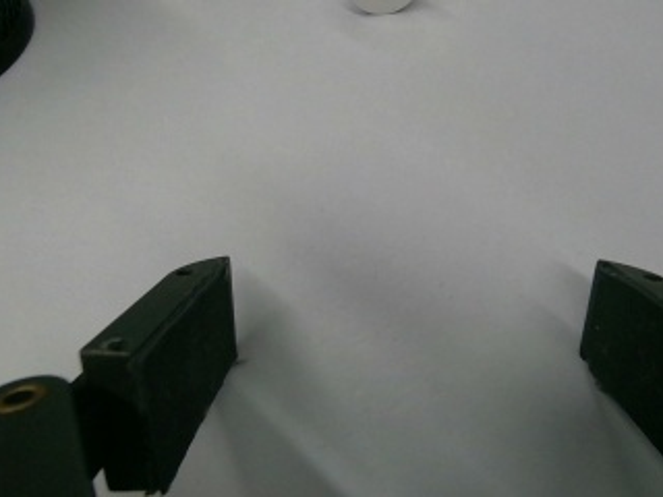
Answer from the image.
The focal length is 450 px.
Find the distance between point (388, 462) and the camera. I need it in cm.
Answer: Roughly 9.0 centimeters
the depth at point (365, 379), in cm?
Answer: Roughly 9.8 centimeters
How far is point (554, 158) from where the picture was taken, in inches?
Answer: Roughly 4.9 inches
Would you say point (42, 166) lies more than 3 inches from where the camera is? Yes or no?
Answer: Yes
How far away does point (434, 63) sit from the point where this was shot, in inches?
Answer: Roughly 5.7 inches
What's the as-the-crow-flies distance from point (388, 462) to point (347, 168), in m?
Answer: Roughly 0.076 meters
